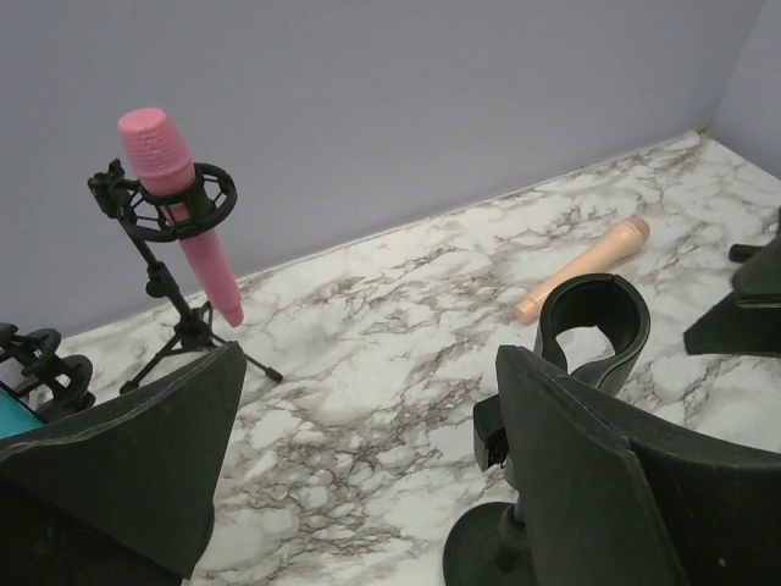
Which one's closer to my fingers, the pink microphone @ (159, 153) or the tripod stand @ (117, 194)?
The pink microphone.
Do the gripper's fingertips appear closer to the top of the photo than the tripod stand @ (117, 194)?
No.
